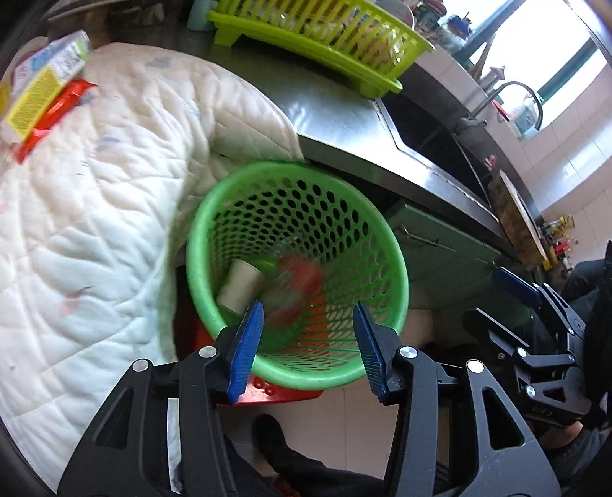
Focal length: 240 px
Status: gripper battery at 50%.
- Estimate the true distance between the spot at pixel <339, 275> and the spot at pixel <297, 287>. Report lengths in inches. No need to be exact.
- 4 in
- Depth order question: does the spot at pixel <297, 287> come after the spot at pixel <241, 285> going away from the camera?
- No
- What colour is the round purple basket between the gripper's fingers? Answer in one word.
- Green
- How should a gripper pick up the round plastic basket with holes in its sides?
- Grip it firmly by the rim and keep it level so that the items inside don't spill out.
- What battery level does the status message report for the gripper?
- The gripper battery is at 50%.
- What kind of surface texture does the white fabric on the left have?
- It has a quilted texture with stitched, puffy sections.
- How much farther from the viewer is the spot at pixel <473, 262> than the spot at pixel <339, 275> (inches)? No need to be exact.
- 7 in
- Which one's further back, the spot at pixel <273, 118> or the spot at pixel <155, 246>?
- The spot at pixel <273, 118>
